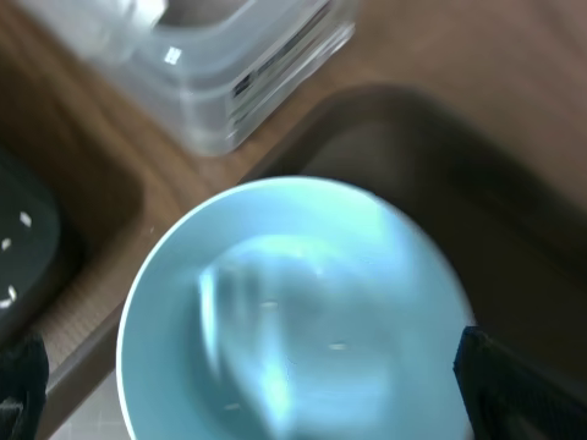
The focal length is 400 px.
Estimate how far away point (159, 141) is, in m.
0.20
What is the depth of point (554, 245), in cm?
19.3
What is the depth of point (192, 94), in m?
0.13
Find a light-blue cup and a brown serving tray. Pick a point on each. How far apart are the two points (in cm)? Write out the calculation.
Light-blue cup: at (297, 318), depth: about 17.7 cm
Brown serving tray: at (553, 276), depth: about 18.9 cm
Gap in the image plane: about 12.6 cm
Depth gap = 18.9 - 17.7 = 1.2 cm
Total distance = sqrt(gap in the image plane^2 + depth gap^2) = sqrt(12.6^2 + 1.2^2) = 12.7 cm
